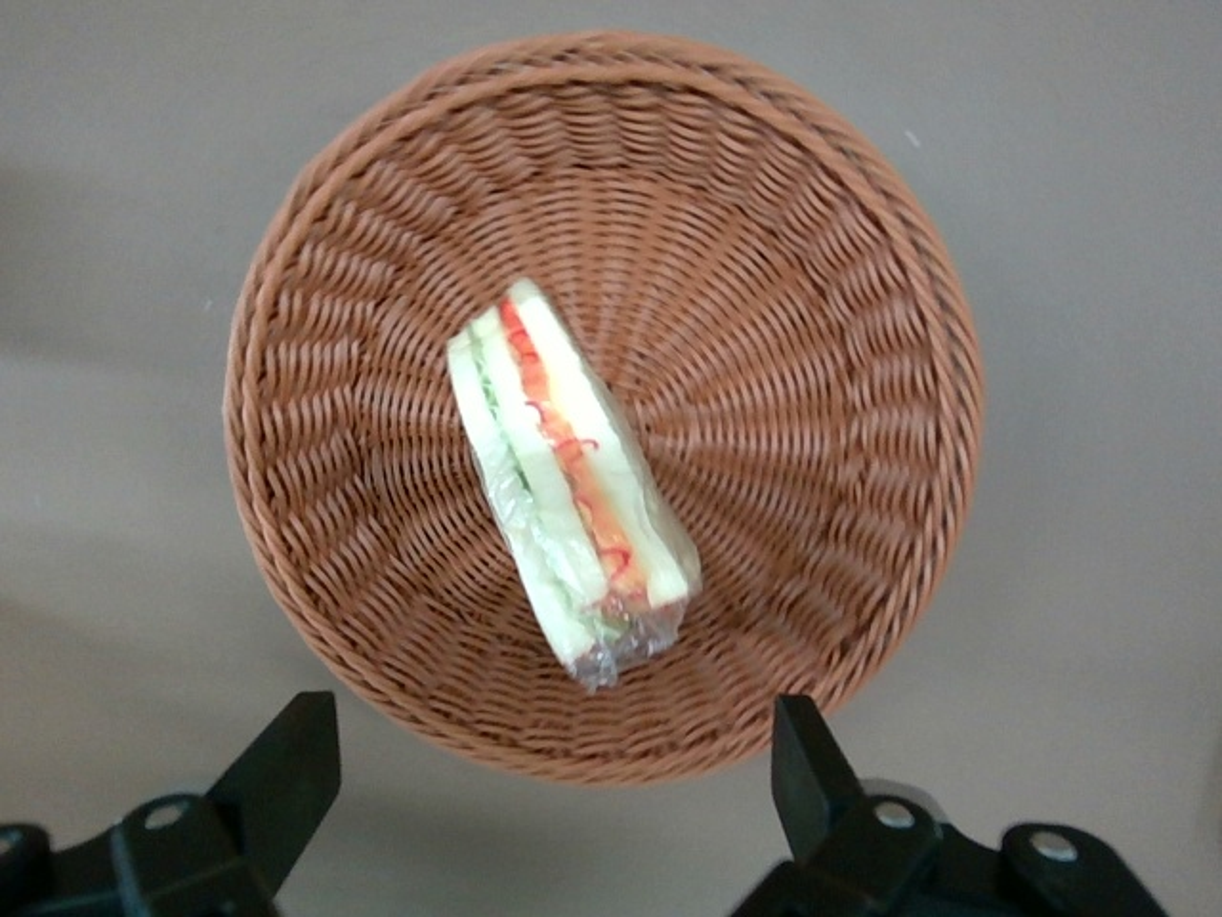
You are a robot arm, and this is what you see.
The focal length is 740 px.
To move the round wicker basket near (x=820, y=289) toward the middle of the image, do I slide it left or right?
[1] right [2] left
2

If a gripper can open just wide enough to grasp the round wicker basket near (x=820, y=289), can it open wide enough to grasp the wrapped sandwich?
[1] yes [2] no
1

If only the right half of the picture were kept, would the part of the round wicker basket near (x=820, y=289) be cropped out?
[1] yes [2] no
2

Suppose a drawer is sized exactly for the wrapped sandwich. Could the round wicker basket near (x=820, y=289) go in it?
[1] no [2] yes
1

